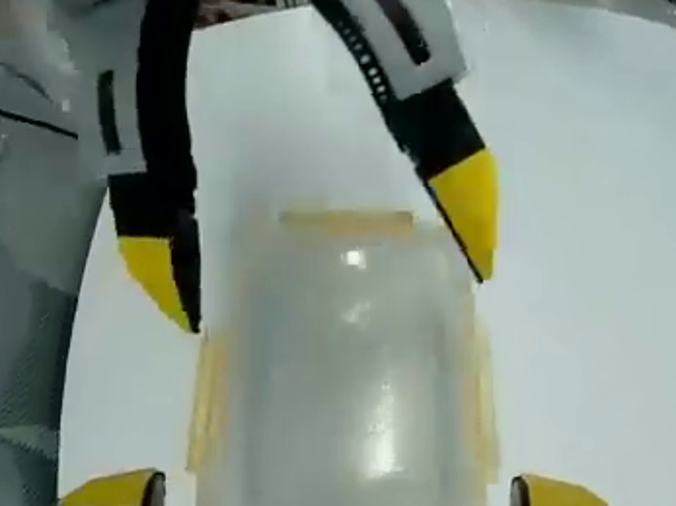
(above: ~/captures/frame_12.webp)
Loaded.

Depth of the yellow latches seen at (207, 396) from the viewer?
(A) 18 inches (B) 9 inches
B
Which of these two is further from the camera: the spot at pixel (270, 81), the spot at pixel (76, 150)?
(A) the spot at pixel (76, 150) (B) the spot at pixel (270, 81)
B
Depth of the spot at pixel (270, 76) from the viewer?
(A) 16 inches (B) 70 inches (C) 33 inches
A
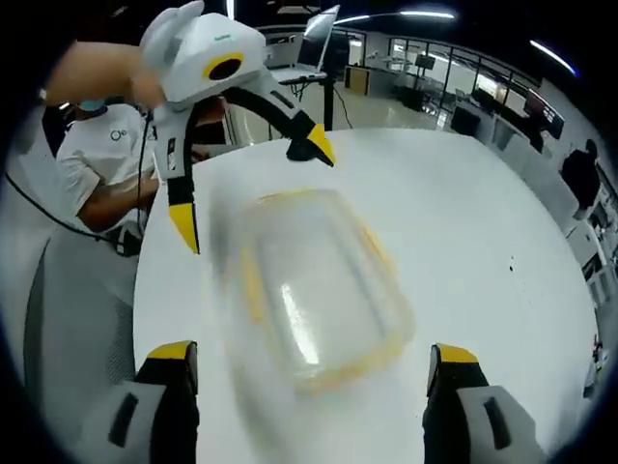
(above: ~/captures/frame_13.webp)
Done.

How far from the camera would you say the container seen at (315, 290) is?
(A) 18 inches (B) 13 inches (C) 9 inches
C
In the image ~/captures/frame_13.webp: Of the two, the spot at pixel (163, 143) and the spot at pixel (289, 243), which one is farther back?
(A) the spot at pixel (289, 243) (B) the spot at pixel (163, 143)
A
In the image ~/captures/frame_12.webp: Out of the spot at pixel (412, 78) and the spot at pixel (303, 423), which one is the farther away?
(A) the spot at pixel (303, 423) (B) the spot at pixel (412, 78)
A
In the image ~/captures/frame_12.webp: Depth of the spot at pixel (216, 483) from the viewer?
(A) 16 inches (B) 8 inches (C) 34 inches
B
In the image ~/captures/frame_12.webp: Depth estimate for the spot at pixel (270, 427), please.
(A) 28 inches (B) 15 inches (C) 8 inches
C
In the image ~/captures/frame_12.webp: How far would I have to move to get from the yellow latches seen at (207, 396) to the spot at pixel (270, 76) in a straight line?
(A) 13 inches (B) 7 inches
A
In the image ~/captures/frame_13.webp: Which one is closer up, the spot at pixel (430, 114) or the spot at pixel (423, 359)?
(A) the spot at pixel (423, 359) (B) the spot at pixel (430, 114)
A
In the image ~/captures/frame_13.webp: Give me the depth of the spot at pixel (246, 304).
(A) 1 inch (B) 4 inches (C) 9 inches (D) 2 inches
C
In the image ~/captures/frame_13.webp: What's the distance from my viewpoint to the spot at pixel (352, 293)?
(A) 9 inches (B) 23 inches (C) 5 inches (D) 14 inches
A
